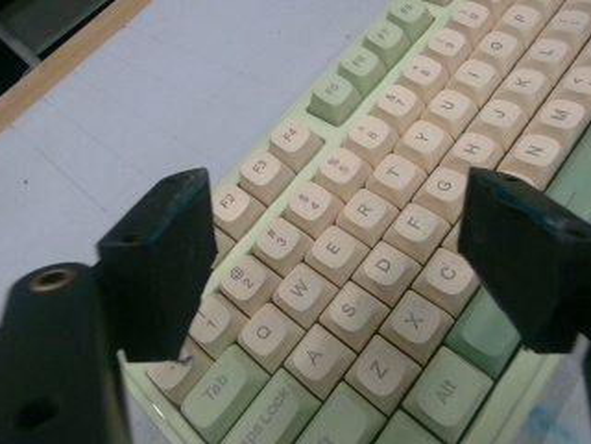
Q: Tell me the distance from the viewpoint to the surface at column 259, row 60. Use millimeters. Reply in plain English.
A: Around 265 mm.
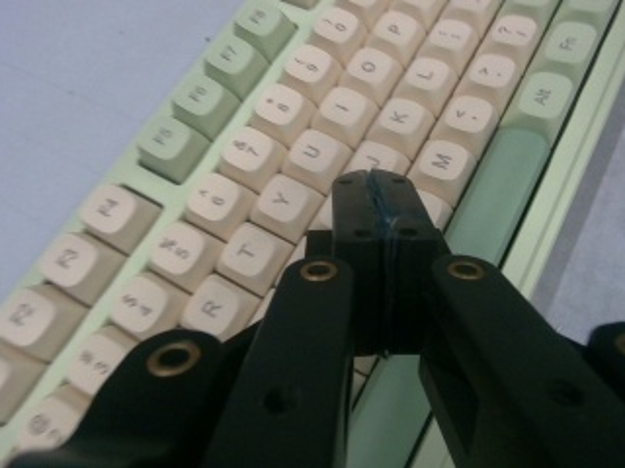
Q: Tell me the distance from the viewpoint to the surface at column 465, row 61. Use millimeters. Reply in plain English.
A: Around 142 mm.
